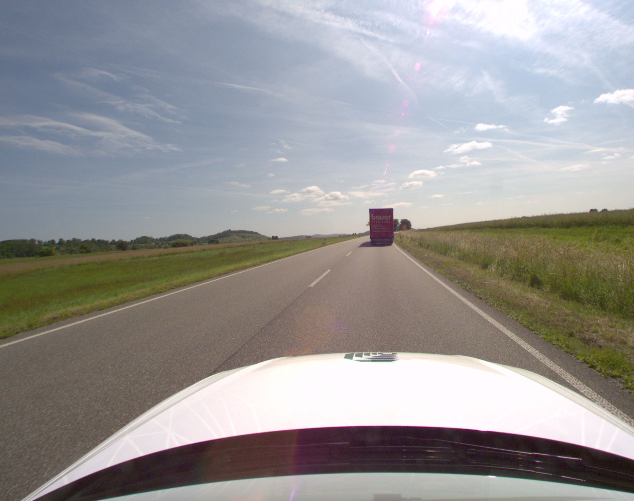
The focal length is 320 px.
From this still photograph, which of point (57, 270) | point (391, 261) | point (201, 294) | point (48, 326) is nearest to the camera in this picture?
point (48, 326)

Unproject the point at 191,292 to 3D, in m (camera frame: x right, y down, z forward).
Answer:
(-3.45, 1.14, 9.91)

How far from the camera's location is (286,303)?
7317 millimetres

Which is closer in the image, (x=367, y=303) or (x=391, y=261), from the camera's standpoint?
(x=367, y=303)

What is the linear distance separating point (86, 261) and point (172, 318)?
57.3 m

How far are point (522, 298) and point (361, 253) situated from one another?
16447mm

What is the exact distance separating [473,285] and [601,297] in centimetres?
301

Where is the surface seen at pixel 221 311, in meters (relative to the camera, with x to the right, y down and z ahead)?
(-1.86, 1.20, 7.04)

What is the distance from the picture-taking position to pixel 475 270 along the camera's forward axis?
11.0 meters

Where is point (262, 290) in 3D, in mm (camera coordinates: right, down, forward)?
(-1401, 1071, 9302)

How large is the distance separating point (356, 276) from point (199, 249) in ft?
233

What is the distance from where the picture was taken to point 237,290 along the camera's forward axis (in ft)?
31.9

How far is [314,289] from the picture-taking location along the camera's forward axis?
9022 millimetres

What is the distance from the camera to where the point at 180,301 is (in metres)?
8.53

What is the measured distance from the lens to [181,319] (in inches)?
259

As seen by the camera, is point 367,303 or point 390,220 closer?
point 367,303

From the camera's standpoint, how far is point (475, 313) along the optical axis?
562 cm

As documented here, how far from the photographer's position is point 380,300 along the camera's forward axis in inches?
280

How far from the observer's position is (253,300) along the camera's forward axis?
26.2 ft

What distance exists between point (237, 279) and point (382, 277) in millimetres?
5230

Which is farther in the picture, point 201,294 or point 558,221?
point 558,221

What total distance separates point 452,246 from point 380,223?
14604mm

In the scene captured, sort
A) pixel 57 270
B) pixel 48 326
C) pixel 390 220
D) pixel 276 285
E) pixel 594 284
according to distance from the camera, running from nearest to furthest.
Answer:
pixel 594 284, pixel 48 326, pixel 276 285, pixel 390 220, pixel 57 270
